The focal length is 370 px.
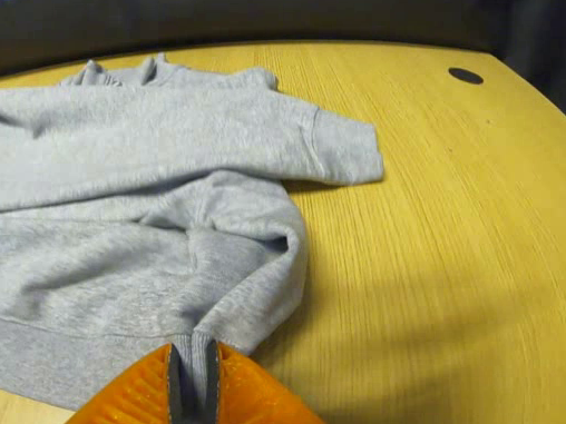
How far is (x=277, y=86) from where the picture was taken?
0.373m

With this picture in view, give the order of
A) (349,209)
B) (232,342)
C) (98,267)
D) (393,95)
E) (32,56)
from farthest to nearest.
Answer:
(32,56)
(393,95)
(349,209)
(98,267)
(232,342)

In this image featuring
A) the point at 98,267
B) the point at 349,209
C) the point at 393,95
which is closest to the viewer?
the point at 98,267

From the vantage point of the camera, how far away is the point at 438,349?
0.184 metres

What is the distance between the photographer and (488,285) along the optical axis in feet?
0.703

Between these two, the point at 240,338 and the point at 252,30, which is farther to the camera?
the point at 252,30

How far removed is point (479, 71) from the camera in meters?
0.489

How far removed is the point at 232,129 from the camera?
0.286 m

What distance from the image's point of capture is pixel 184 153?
10.46 inches

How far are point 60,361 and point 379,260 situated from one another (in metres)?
0.206

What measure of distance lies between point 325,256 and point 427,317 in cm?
8.1

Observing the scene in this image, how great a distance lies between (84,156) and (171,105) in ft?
0.334

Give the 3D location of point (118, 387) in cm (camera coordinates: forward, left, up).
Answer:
(9.6, 5.0, -6.8)

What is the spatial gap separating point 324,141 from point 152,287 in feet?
0.612

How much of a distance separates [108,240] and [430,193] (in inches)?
9.70

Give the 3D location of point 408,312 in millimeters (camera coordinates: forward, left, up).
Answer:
(202, -79, -68)

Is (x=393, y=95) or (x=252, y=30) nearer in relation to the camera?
(x=393, y=95)

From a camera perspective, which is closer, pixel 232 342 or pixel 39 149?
pixel 232 342

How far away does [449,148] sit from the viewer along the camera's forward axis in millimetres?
323

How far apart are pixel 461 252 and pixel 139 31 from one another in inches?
22.44

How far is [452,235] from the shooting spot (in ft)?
0.806

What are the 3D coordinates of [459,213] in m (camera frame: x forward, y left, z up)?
(0.261, -0.143, -0.002)

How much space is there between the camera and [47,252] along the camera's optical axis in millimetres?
203
